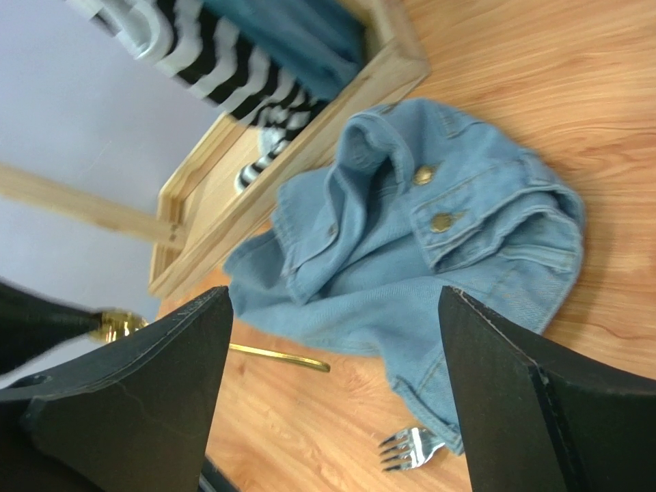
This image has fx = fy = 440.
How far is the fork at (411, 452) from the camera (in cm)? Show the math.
True size ≈ 3.2 cm
Edge pixels: (401, 430), (419, 467)
Size in pixels = √((419 - 401)² + (467 - 430)²) = 41 px
Distance = focal length · true size / size in pixels = 440 · 3.2 / 41 = 34.3 cm
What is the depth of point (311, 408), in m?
0.44
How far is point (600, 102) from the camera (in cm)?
31.7
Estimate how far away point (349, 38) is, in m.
0.49
